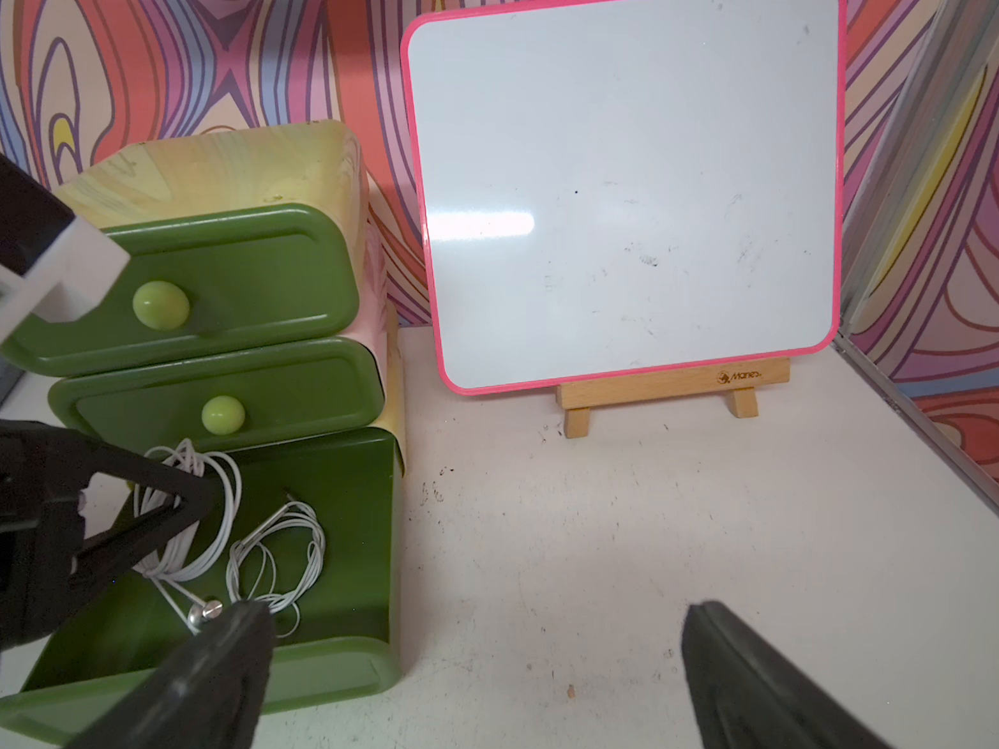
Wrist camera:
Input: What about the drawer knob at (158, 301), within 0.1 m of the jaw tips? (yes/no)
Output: no
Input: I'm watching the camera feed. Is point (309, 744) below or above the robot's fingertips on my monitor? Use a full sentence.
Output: In the photo, point (309, 744) is below the robot's fingertips.
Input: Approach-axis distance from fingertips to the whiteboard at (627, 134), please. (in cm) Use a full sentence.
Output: Along the tool axis, the whiteboard at (627, 134) sits beyond the tool tip by 33.1 cm.
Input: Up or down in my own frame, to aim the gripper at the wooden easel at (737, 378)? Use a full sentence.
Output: In the tool frame, pointing straight at the wooden easel at (737, 378) requires the gripper to move down.
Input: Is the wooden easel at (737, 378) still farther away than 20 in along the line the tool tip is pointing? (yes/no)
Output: no
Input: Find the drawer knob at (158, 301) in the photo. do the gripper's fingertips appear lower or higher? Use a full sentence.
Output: In the photo, the gripper's fingertips appear lower than the drawer knob at (158, 301).
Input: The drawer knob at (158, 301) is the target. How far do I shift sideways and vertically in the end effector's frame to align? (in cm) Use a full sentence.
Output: In the gripper's frame, pointing the fingers straight at the drawer knob at (158, 301) calls for a shift of 17.3 cm left and 2.3 cm up.
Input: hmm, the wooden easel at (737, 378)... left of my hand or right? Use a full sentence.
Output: Measured against the claw, the wooden easel at (737, 378) lies right.
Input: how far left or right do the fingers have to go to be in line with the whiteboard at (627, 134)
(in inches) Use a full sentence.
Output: Taken left-right from the claw, the whiteboard at (627, 134) is located 4.4 in right.
